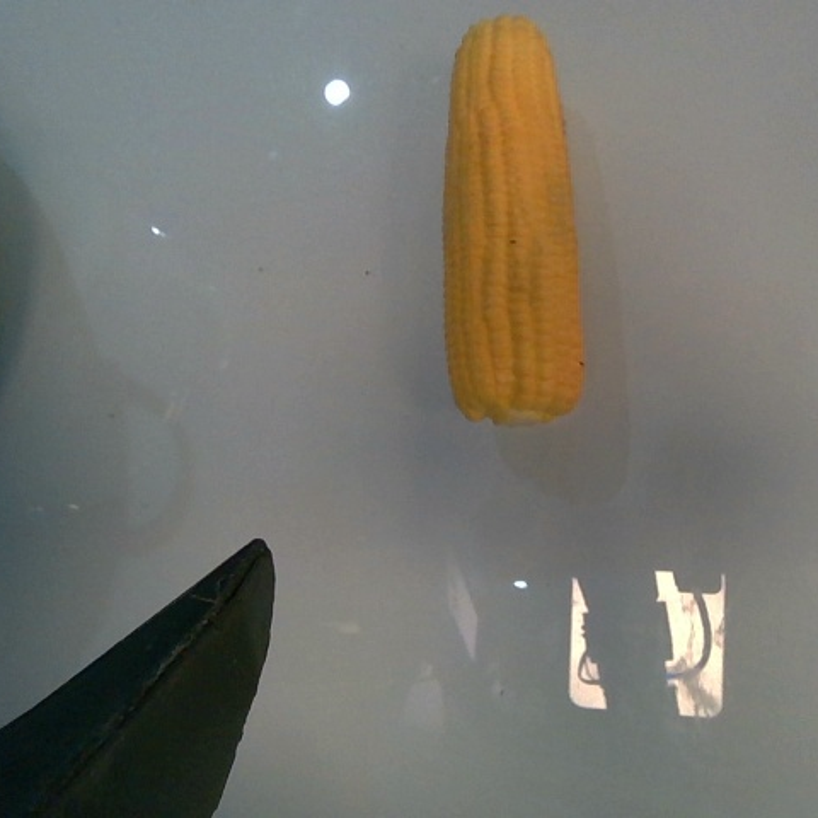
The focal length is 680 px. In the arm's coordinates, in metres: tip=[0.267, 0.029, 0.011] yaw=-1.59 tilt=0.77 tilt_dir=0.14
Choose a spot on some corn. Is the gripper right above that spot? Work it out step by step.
Corn: pixel (515, 222)
Spot straight below the gripper: (577, 575)
Error right in the picture ≈ -0.017 m
Error up in the picture ≈ 0.116 m
Picture right, in the arm's axes = (cos(yaw), sin(yaw)) = (cos(-1.59), sin(-1.59)) = (-0.019, -1.000)
Picture up, in the arm's axes = (-sin(yaw), cos(yaw)) = (1.000, -0.019)
Move = error right · picture right + error up · picture up = -0.017 · (-0.019, -1.000) + 0.116 · (1.000, -0.019) = (0.116, 0.015) m
Goal = tip + move = (0.267, 0.029) + (0.116, 0.015) = (0.383, 0.044) m
Length of the move = √(0.116² + 0.015²) = 0.117 m
Lined up (within 0.02 m)? 0.117 ≥ 0.02, so no
